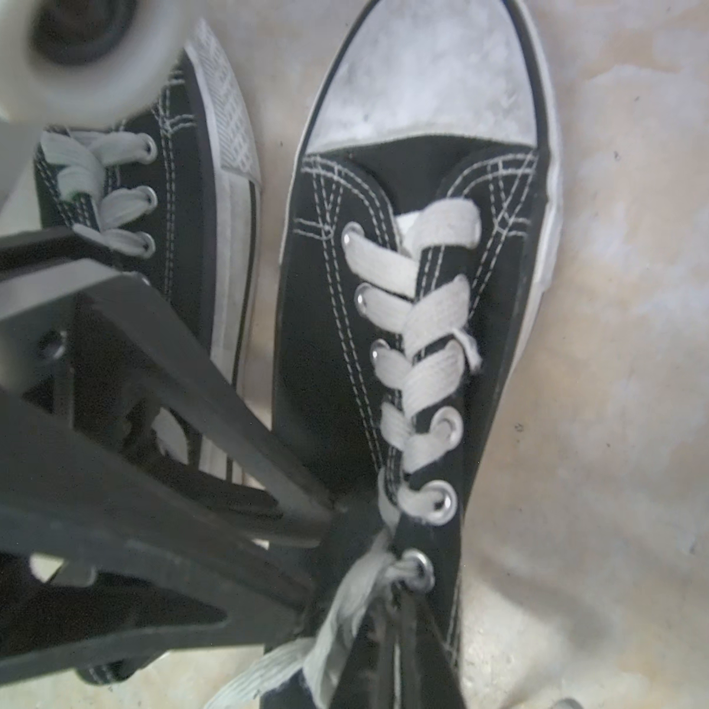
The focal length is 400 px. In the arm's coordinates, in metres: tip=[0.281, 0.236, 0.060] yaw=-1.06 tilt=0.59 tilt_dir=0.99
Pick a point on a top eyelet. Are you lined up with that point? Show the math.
Top eyelet: at (424, 566)
Where the gripper would land: (401, 596)
Gap right in the picture ≈ 0.006 m
Gap up in the picture ≈ 0.009 m
Picture right, in the arm's axes = (cos(yaw), sin(yaw)) = (cos(-1.06), sin(-1.06)) = (0.489, -0.872)
Picture up, in the arm's axes = (-sin(yaw), cos(yaw)) = (0.872, 0.489)
Move = gap right × picture right + gap up × picture up = 0.006 × (0.489, -0.872) + 0.009 × (0.872, 0.489) = (0.011, -0.001) m
Target = tip + move = (0.281, 0.236) + (0.011, -0.001) = (0.292, 0.235) m
Distance to move = √(0.011² + (-0.001)²) = 0.011 m
Lined up (within 0.02 m)? 0.011 < 0.02, so yes
